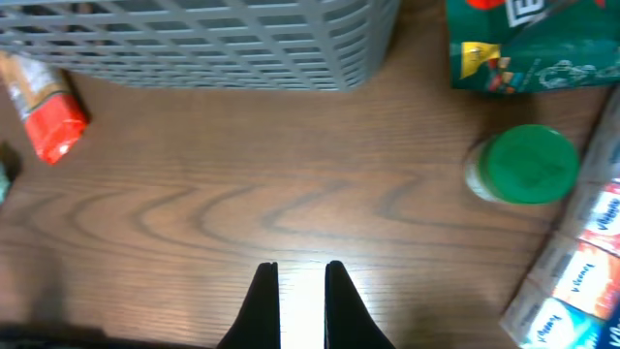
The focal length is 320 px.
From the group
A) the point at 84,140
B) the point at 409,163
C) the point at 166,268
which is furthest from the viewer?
the point at 84,140

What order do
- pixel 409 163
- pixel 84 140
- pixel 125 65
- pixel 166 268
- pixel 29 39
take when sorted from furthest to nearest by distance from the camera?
pixel 84 140 > pixel 166 268 > pixel 409 163 > pixel 125 65 > pixel 29 39

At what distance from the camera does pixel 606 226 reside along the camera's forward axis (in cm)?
25.5

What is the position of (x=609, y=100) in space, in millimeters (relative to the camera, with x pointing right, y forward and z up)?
(303, 312, 73)

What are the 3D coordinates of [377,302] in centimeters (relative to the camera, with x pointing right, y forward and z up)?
(7.8, 35.1, -14.5)

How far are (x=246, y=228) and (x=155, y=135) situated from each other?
0.18m

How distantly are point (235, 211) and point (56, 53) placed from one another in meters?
0.24

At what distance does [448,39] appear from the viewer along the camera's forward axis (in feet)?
1.15

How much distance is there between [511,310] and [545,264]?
0.06 meters

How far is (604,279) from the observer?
0.835 ft

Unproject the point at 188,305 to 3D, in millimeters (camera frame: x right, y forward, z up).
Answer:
(-153, 403, -171)

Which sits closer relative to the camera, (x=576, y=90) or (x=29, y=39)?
(x=29, y=39)

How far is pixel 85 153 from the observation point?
0.46 m

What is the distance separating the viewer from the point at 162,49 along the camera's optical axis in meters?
0.25

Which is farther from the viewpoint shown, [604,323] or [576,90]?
[576,90]

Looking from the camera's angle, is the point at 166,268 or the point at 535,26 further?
the point at 166,268

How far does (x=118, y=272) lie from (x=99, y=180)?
134 millimetres

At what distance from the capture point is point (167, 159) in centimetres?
42.4

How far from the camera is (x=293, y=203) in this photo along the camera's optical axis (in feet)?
1.24

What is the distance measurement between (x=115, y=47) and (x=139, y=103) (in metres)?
0.20

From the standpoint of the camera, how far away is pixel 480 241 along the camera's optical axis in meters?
0.33

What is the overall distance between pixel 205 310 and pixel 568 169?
0.41 metres

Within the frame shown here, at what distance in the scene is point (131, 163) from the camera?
437 mm
